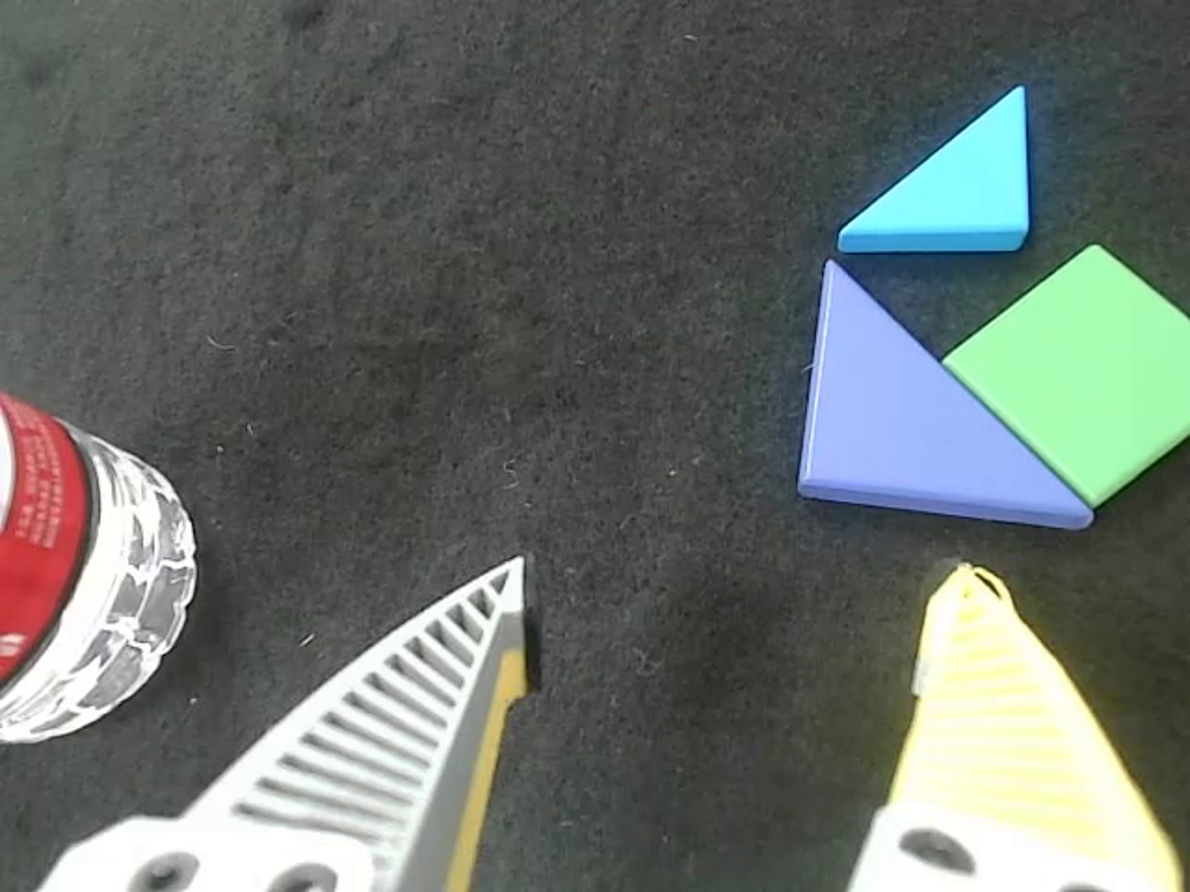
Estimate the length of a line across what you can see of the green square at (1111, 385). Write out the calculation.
Actual size ≈ 3.4 cm
Opposite edges: (1021, 298), (1174, 446)
Size in pixels = √((1174 - 1021)² + (446 - 298)²) = 213 px
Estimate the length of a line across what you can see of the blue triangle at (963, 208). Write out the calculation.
Actual size ≈ 2.3 cm
Opposite edges: (924, 160), (999, 252)
Size in pixels = √((999 - 924)² + (252 - 160)²) = 119 px
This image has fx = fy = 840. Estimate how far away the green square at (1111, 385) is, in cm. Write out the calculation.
Depth = focal length · actual size / size in pixels = 840 · 3.4 / 213 = 13.4 cm
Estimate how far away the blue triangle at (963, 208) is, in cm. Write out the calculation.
Depth = focal length · actual size / size in pixels = 840 · 2.3 / 119 = 16.2 cm
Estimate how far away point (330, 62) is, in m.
0.221
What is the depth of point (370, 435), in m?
0.181
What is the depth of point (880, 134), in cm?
18.0
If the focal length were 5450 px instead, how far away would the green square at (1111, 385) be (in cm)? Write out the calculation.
Depth = focal length · actual size / size in pixels = 5450 · 3.4 / 213 = 87.0 cm
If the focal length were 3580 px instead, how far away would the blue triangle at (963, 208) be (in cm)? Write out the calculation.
Depth = focal length · actual size / size in pixels = 3580 · 2.3 / 119 = 69.2 cm
